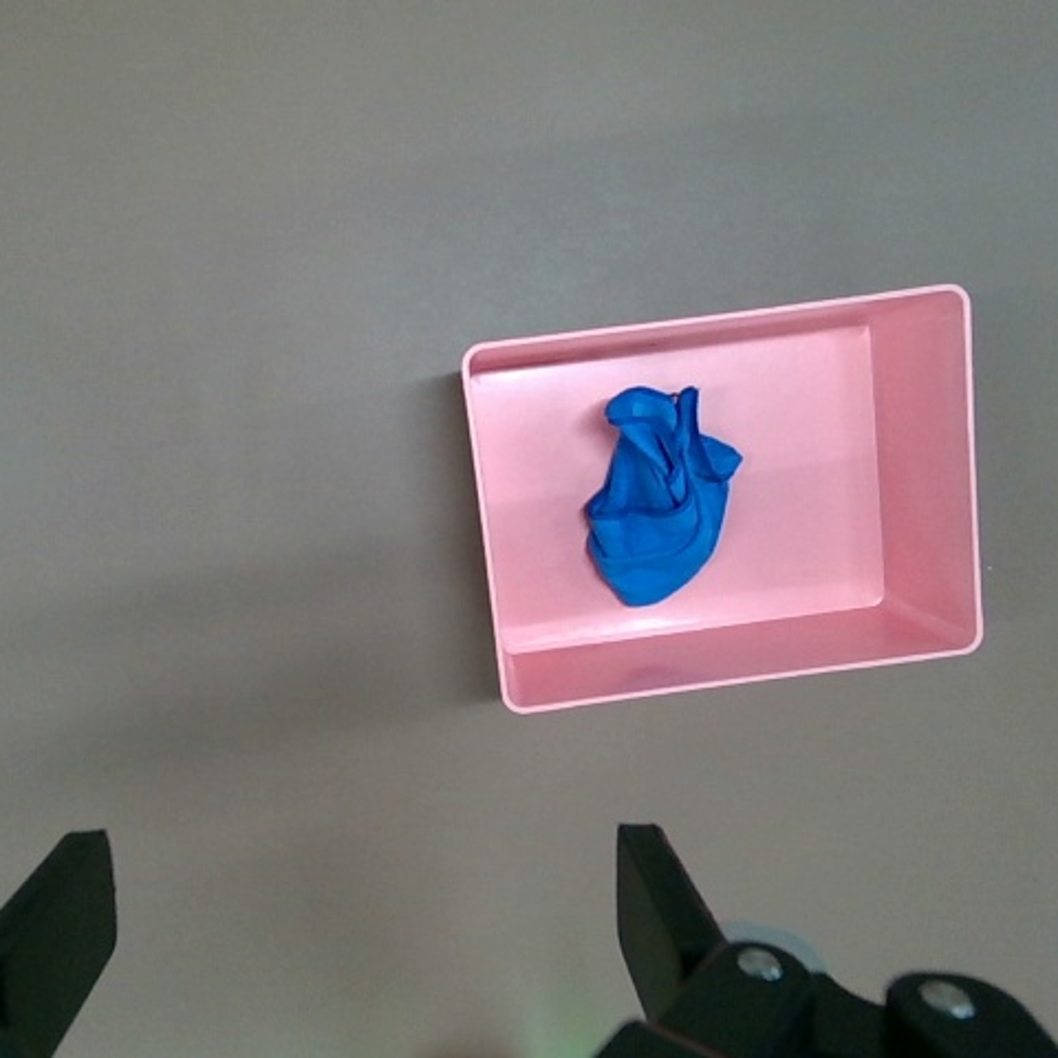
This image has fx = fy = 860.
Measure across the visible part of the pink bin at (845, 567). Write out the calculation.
Physical size ≈ 33.0 cm
Edges: (484, 530), (973, 468)
Size in the image = sqrt((973 - 484)^2 + (530 - 468)^2) = 493 px
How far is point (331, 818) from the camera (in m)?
0.68
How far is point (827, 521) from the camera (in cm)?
64.7
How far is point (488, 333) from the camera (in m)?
0.62
